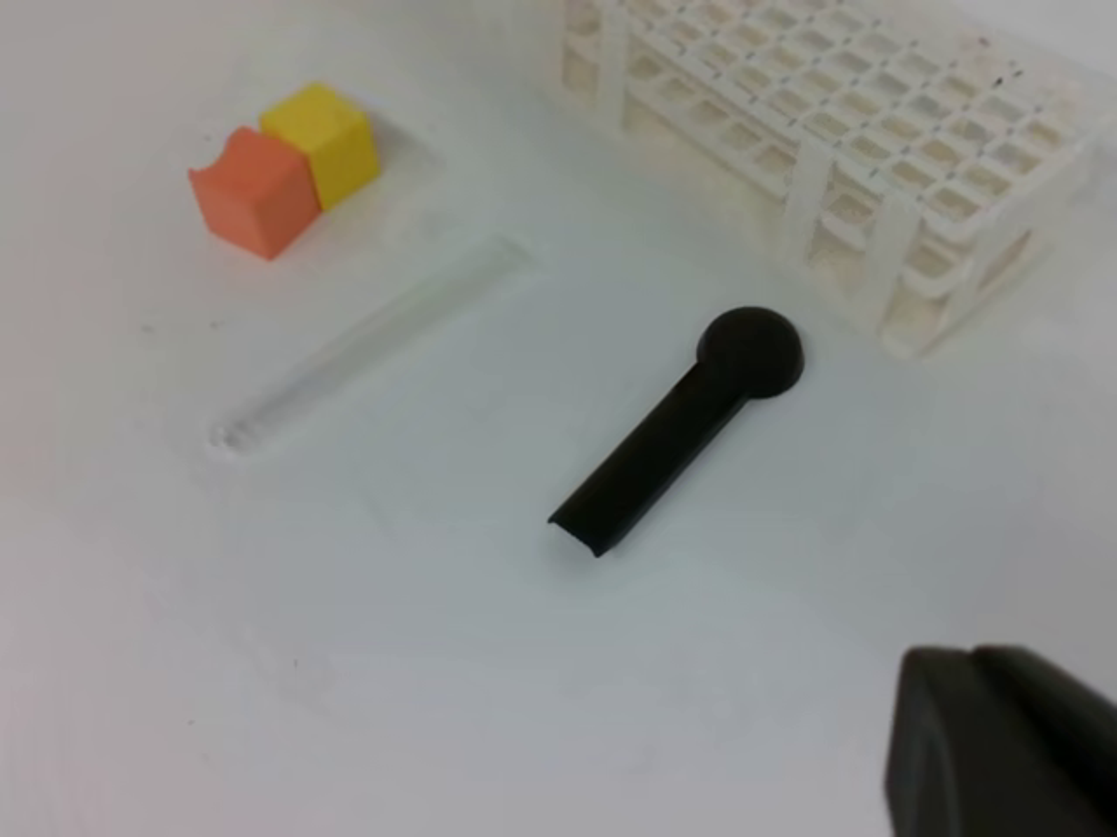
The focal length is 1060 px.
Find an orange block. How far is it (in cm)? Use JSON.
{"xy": [257, 199], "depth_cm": 43.4}
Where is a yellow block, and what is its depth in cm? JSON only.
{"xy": [316, 121], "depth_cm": 46.1}
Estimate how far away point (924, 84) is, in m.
0.417
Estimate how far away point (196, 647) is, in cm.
36.2
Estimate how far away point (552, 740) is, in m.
0.347
